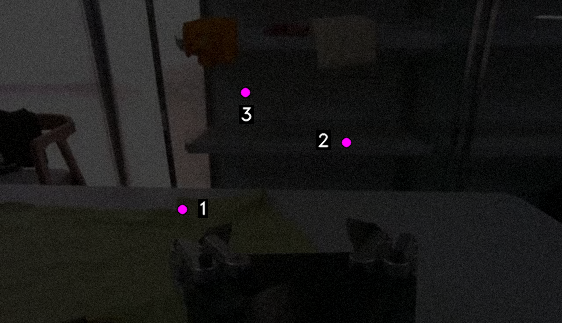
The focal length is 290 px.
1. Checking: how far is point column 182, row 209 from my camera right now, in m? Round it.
approx. 0.46 m
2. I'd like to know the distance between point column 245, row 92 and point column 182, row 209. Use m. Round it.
approx. 1.00 m
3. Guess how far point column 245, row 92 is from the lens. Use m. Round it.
approx. 1.37 m
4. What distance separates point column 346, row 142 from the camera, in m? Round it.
approx. 1.07 m
